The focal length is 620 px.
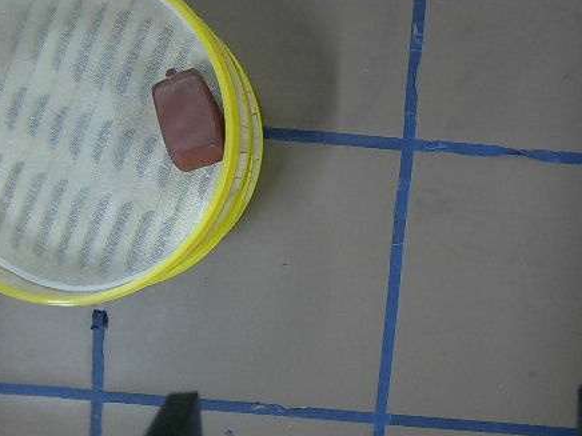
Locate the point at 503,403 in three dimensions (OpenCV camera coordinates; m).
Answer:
(0.184, 0.161, 0.533)

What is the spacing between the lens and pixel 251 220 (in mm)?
522

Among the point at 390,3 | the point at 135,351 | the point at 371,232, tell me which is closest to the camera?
the point at 390,3

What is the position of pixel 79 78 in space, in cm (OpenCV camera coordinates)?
(-14.2, -9.5, 42.4)

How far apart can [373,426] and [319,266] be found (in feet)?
0.490

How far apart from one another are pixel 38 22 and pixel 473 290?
387 millimetres

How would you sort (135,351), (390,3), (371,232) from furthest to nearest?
(135,351), (371,232), (390,3)

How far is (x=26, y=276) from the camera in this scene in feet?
1.408

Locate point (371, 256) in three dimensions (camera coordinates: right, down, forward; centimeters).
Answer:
(6.8, 3.3, 52.0)

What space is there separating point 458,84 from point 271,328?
0.258 meters

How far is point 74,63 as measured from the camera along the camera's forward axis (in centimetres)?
42.2

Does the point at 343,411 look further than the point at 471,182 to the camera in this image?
Yes

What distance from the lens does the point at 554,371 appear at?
524 mm

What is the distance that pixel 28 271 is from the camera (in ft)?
1.415

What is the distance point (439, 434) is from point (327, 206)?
22.3 cm

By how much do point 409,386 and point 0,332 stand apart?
1.156ft

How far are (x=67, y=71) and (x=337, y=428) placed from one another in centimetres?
36.3

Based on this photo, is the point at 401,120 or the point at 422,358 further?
the point at 422,358

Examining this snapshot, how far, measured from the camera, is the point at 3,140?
431 millimetres

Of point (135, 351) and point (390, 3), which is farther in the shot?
point (135, 351)

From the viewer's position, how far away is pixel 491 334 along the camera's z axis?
52.3 cm

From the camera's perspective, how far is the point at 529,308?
516mm

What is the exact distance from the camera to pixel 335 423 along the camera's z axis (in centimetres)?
54.8
